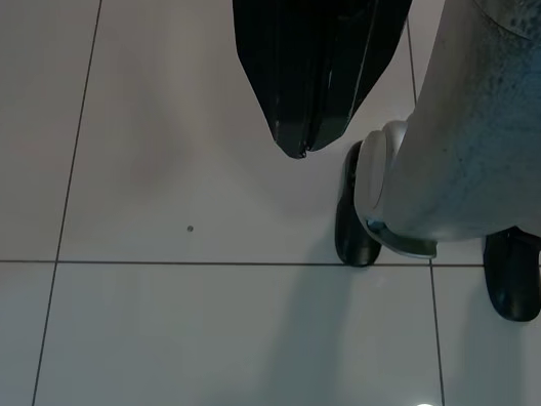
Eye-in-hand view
Quick one: depth of point <386, 317>? Reply in plain English. Point <386, 317> sits about 600 millimeters away.
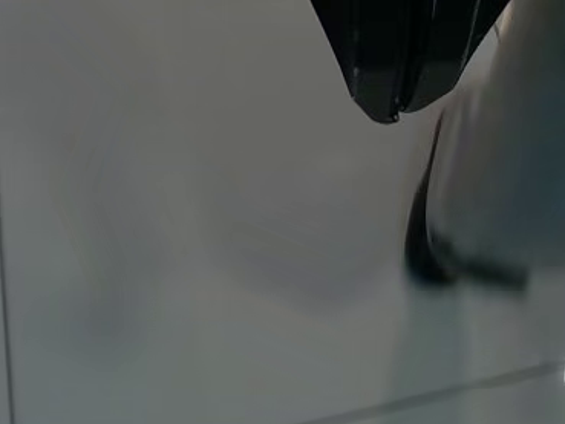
Quick one: depth of point <542, 374>? Reply in plain English. Point <542, 374> sits about 555 millimeters away.
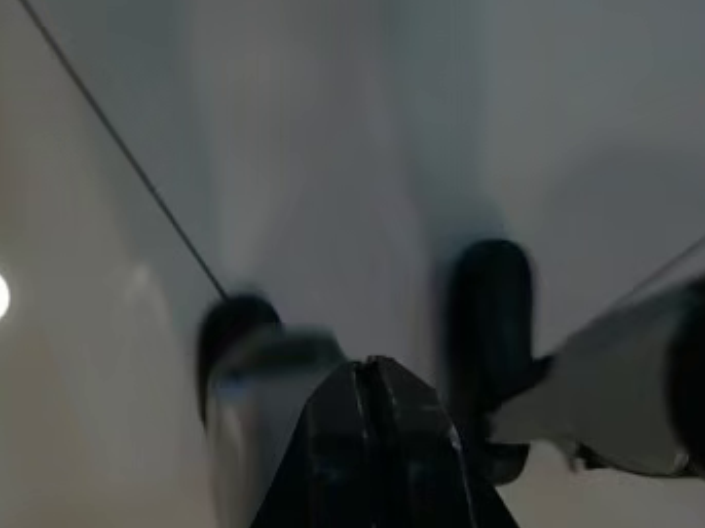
Quick one: depth of point <424, 514>? Reply in plain English. Point <424, 514> sits about 73 millimeters away.
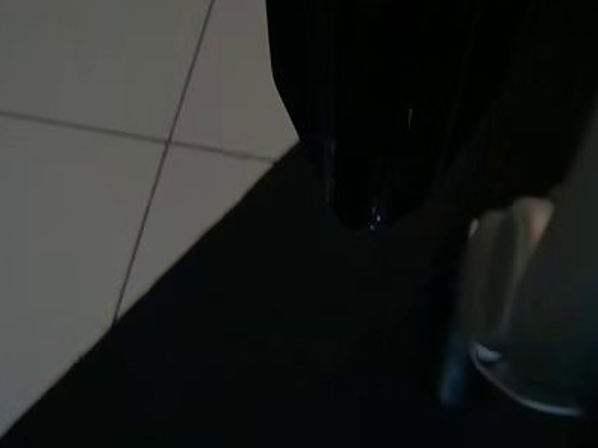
Quick one: depth of point <176, 146>? Reply in plain English. Point <176, 146> sits about 680 millimeters away.
